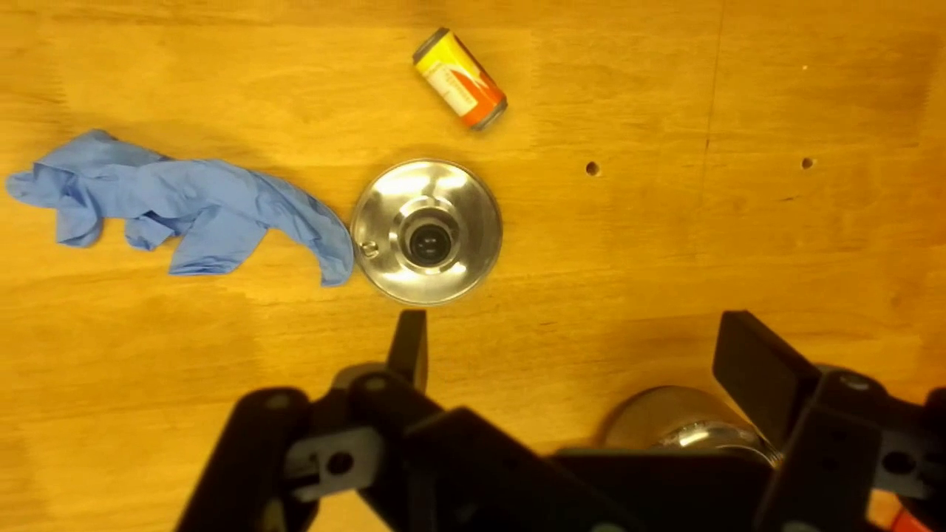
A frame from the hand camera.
Prompt: open gripper how much for the small can located at 448,67?
1. 1.1 inches
2. 2.3 inches
3. 4.9 inches
Response: 1. 1.1 inches

Prompt: Tell me the width of the lid located at 425,219 in the real world.
1. 6.4 inches
2. 3.7 inches
3. 2.1 inches
4. 1.2 inches
Response: 2. 3.7 inches

Prompt: I need the length of the small can located at 448,67.
1. 0.5 inches
2. 1.0 inches
3. 2.2 inches
Response: 3. 2.2 inches

Prompt: Work out how far the blue glove located at 205,200 is from the camera's viewpoint.
1. 119.1 inches
2. 55.6 inches
3. 12.1 inches
4. 26.0 inches
Response: 3. 12.1 inches

